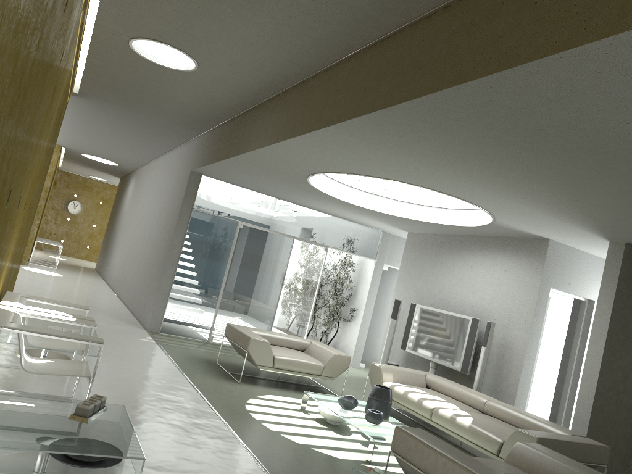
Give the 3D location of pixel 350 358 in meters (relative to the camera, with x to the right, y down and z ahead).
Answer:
(0.46, 1.62, 7.30)

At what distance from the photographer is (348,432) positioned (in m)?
5.65

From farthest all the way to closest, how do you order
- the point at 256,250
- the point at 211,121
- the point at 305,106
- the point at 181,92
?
the point at 256,250 > the point at 211,121 > the point at 181,92 > the point at 305,106

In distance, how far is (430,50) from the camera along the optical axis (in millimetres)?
3478

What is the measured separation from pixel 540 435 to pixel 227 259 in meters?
5.86

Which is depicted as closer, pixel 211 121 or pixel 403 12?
pixel 403 12

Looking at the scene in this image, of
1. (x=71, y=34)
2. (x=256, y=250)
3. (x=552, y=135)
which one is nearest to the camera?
(x=552, y=135)

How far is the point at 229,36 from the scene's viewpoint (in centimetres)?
474

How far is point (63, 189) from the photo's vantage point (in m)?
21.9

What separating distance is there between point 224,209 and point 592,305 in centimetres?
584

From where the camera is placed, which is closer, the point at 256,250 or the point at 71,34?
the point at 71,34

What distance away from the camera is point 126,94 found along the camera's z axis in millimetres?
7593

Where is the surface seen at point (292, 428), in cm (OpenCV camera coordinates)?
(-23, 184, 528)

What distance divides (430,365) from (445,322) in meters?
0.70

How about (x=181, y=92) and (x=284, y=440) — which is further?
(x=181, y=92)

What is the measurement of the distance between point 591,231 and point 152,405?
494 centimetres

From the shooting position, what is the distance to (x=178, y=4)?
438cm

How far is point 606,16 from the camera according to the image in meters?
2.32

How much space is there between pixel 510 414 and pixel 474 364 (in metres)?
1.75

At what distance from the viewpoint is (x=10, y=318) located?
3766mm

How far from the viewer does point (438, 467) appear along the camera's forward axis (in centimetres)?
341

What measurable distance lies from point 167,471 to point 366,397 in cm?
462

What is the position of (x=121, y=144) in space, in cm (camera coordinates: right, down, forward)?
(-424, -202, 1197)
